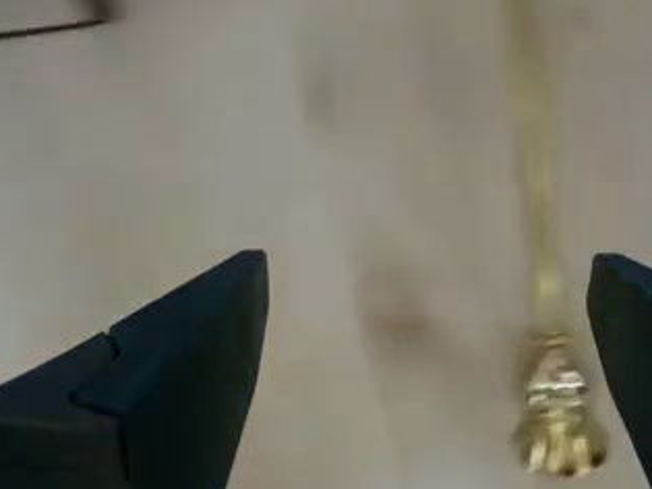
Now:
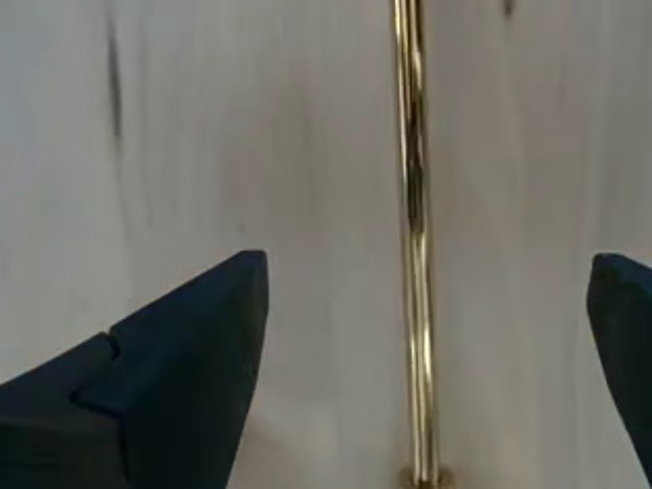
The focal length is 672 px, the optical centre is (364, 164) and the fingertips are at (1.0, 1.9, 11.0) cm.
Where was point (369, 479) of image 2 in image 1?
[506, 345]
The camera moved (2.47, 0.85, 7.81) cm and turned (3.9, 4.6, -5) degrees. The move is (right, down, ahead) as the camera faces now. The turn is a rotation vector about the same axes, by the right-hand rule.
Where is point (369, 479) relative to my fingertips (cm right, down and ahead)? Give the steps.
In image 1: (506, 345)
Lens distortion: small
With the camera's turn undone = (506, 345) rotated by (-3.9, -4.6, 5) degrees = (435, 402)
Parallax in y = 402 - 479 = -77 px
Pixels from centre = 402 - 164 = 238 px
Depth = (focal length × move down - pixels from centre × move ahead) / parallax = (672 × 0.85 - 238 × 7.81) / (-77) = (571.2 - 1858.78) / (-77) = -1287.58 / (-77) = 16.7 cm
Right of the camera = (x - centre x) × depth / focal length = (369 - 364) × 16.7 / 672 = 0.1 cm
Down from the camera = (y - centre y) × depth / focal length = (479 - 164) × 16.7 / 672 = 7.8 cm
From the fingertips = (right, down, depth) - fingertips = (0.1, 7.8, 16.7) - (1.0, 1.9, 11.0) = (-0.9, 5.9, 5.7) cm
Between the fingers? no
